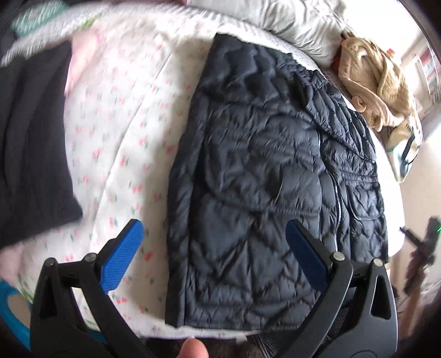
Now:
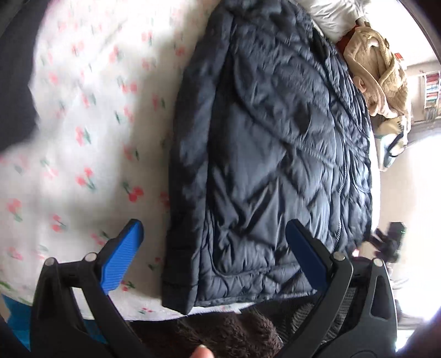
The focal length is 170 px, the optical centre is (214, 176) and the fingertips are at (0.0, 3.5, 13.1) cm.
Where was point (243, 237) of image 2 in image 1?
[219, 282]
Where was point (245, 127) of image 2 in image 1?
[214, 211]
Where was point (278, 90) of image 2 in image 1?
[249, 166]
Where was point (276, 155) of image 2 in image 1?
[243, 225]
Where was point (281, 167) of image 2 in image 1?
[251, 231]
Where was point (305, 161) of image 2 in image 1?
[276, 221]
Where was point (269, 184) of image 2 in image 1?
[238, 246]
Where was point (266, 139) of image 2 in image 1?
[233, 215]
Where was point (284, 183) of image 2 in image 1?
[253, 243]
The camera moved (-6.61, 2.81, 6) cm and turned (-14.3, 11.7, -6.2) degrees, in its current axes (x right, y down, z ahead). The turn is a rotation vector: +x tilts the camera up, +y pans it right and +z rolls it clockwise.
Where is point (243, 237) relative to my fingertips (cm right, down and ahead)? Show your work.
In image 1: (219, 282)
Lens distortion: large, but it mostly cancels out here
Without the rotation = (219, 282) rotated by (14.3, -11.7, 6.2) degrees = (177, 230)
Shift in x = 177 - 243 = -66 px
Pixels from centre = 177 - 214 = -37 px
Depth = (focal length * move right - pixels from centre * move ahead) / shift = (170 * (-6.61) - (-37) * 6) / (-66) = (-1123.7 - (-222)) / (-66) = -901.7 / (-66) = 13.7 cm
Right of the camera: about 2.5 cm
Down from the camera: about 5.2 cm
Offset = (right, down, depth) - fingertips = (2.5, 5.2, 13.7) - (0.0, 3.5, 13.1) = (2.5, 1.7, 0.6) cm
Would closing now pinch that exact spot? maybe
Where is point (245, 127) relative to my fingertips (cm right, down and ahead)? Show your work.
In image 1: (214, 211)
Lens distortion: small
Without the rotation = (214, 211) rotated by (14.3, -11.7, 6.2) degrees = (178, 166)
Shift in x = 178 - 245 = -67 px
Pixels from centre = 178 - 214 = -36 px
Depth = (focal length * move right - pixels from centre * move ahead) / shift = (170 * (-6.61) - (-36) * 6) / (-67) = (-1123.7 - (-216)) / (-67) = -907.7 / (-67) = 13.5 cm
Right of the camera = (x - centre x) * depth / focal length = (245 - 214) * 13.5 / 170 = 2.5 cm
Down from the camera = (y - centre y) * depth / focal length = (127 - 176) * 13.5 / 170 = -3.9 cm
Offset = (right, down, depth) - fingertips = (2.5, -3.9, 13.5) - (0.0, 3.5, 13.1) = (2.5, -7.4, 0.4) cm
Would closing now pinch that exact spot? no
